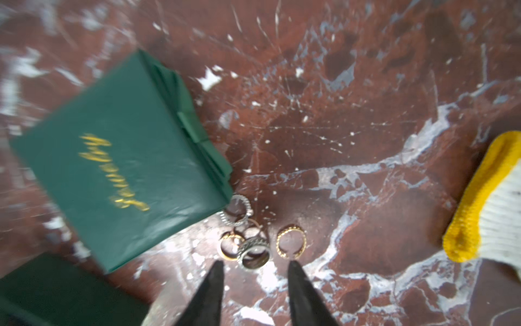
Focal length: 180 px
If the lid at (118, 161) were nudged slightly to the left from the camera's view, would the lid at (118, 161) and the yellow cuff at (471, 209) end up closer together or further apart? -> further apart
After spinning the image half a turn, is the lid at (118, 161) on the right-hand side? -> yes
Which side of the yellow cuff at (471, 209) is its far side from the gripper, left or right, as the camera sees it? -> right
